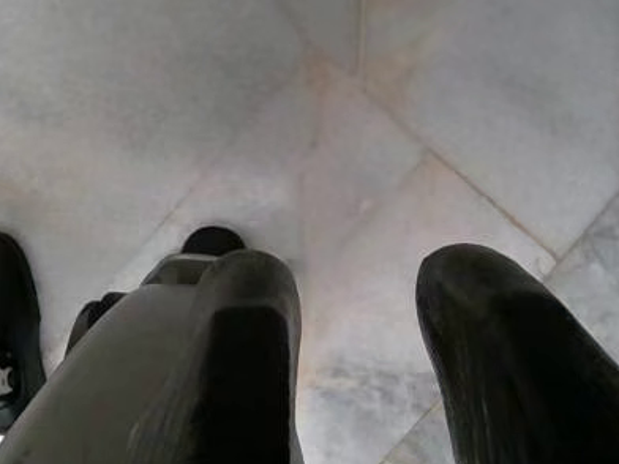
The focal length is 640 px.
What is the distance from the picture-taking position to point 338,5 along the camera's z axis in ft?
2.002

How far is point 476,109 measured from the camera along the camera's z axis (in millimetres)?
628

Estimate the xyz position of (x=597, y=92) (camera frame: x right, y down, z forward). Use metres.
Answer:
(0.276, -0.134, 0.636)

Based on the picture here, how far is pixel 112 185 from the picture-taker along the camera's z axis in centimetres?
60.3

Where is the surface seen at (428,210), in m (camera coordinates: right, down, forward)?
(0.115, -0.020, 0.630)

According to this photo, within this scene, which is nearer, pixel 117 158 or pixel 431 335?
pixel 431 335

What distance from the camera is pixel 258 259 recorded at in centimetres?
9.5

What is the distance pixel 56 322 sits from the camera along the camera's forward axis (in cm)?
60.6

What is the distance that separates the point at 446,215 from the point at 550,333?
57.1 cm

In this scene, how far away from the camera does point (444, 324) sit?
8.9cm

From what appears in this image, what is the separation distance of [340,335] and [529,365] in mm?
570

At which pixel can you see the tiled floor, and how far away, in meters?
(123,43), 0.597 meters

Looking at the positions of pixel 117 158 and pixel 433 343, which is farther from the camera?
pixel 117 158

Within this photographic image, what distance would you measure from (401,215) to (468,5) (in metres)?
0.208

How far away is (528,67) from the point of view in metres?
0.629

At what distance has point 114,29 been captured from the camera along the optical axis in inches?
23.44

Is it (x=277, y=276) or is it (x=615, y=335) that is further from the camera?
(x=615, y=335)

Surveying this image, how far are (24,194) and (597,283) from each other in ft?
1.860
